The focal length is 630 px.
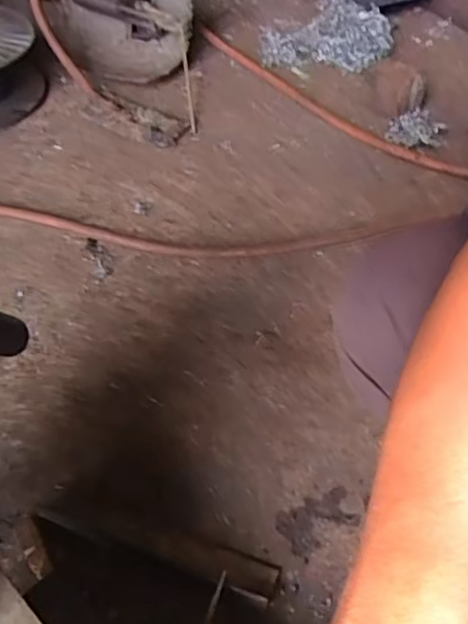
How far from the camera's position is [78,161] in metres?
0.994

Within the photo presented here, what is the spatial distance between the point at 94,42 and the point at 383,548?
1173 millimetres

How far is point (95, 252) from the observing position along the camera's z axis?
0.868 metres

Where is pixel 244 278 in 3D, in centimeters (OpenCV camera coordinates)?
(1.3, -4.3, 85.6)

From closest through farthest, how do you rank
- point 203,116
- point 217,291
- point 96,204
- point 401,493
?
point 401,493 → point 217,291 → point 96,204 → point 203,116

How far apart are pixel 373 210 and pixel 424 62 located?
14.92 inches

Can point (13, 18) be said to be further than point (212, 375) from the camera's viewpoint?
Yes

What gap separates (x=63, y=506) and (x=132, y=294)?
0.301 m

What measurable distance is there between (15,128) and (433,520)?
1.001m

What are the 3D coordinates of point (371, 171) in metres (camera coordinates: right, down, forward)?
(0.212, -0.216, 1.020)

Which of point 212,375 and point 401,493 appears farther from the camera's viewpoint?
point 212,375

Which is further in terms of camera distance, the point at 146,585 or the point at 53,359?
the point at 53,359

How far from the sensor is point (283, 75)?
1182 millimetres

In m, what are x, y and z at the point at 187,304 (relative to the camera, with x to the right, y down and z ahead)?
(-0.060, -0.009, 0.822)

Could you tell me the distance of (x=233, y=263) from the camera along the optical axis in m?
0.869

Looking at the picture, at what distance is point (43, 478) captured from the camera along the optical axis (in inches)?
25.26

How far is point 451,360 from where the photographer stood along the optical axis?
10.97 inches

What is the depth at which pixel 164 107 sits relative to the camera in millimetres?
1084

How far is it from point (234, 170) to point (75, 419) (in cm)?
48.4

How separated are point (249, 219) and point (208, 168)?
0.121 m

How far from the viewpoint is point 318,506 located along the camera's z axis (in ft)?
2.077

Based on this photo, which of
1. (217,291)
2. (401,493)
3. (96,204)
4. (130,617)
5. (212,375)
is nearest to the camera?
(401,493)

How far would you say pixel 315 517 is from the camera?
0.625 metres
